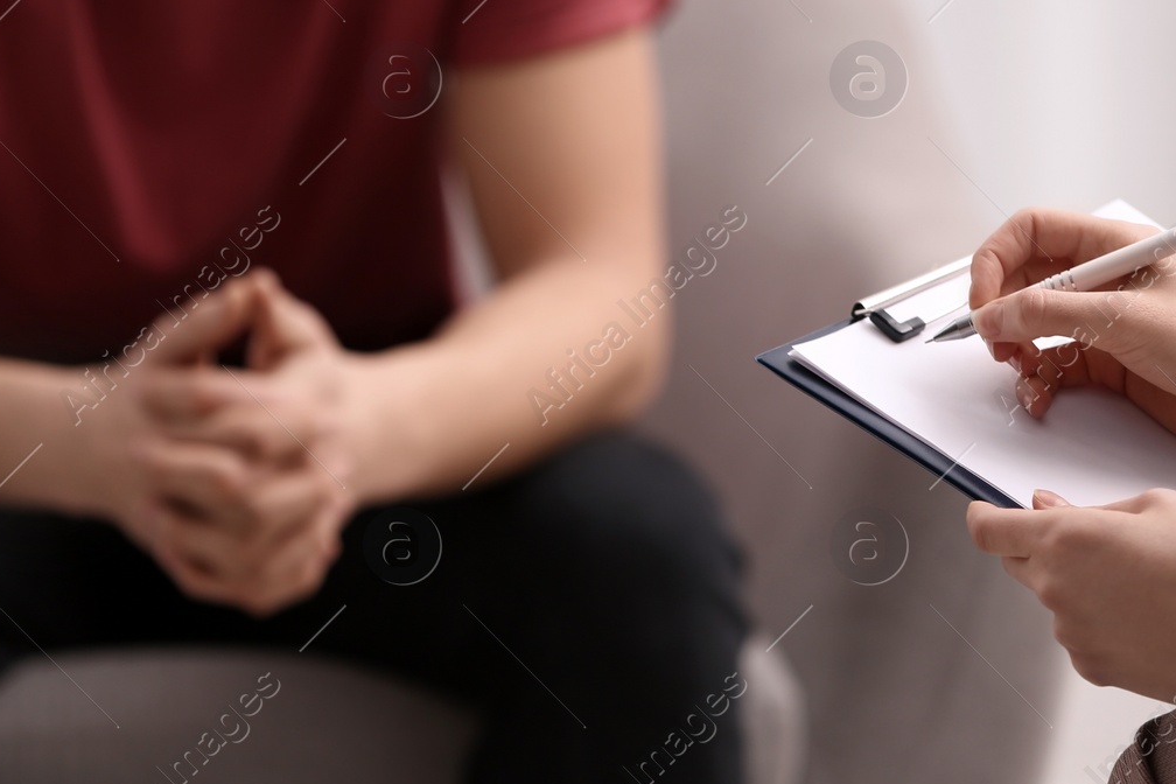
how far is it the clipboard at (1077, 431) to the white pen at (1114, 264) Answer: My estimate is 7.2 cm.
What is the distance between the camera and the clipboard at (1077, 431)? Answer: Depth: 97.7 cm.
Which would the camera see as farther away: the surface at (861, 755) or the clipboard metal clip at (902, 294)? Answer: The farther one is the surface at (861, 755).
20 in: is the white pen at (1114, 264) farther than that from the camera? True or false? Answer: True
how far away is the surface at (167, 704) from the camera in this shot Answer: Depth: 116.9 cm.
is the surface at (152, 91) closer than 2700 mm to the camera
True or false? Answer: True
